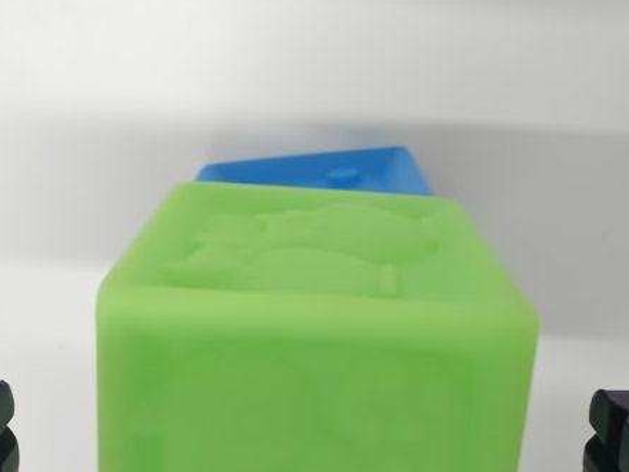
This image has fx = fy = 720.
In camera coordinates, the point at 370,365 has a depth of 8.9 cm.
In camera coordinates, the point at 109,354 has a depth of 8.8 cm.
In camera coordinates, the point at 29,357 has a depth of 20.6 cm.
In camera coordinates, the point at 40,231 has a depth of 19.4 cm.
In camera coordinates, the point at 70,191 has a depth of 19.0 cm.
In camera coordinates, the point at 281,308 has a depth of 8.9 cm.
